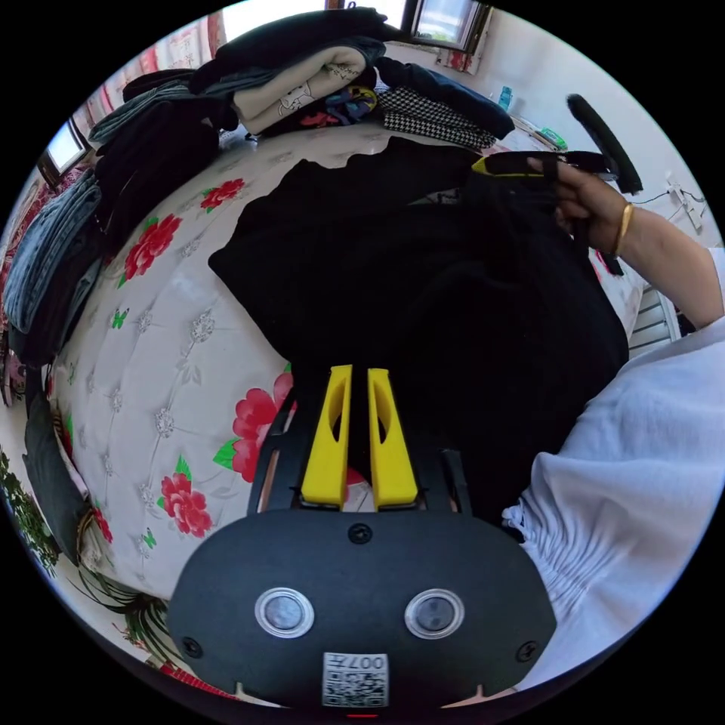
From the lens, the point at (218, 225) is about 9 inches away.
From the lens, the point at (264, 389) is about 7 inches away.
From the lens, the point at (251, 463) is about 7 inches away.
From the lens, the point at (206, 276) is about 8 inches away.
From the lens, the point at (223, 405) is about 7 inches away.
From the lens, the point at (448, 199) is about 9 inches away.
